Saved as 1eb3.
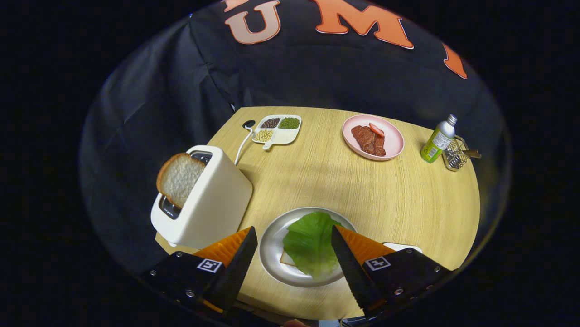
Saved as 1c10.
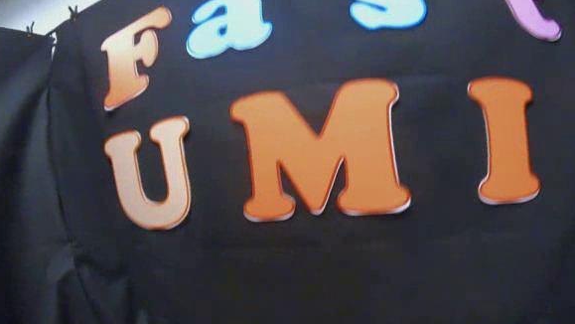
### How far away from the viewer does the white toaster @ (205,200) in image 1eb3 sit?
Approximately 20.6 cm

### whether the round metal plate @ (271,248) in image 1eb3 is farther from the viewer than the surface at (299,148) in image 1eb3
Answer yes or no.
No

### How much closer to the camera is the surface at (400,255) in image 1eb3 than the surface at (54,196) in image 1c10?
85.1 cm

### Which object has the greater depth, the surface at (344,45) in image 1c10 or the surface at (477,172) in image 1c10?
The surface at (344,45) in image 1c10

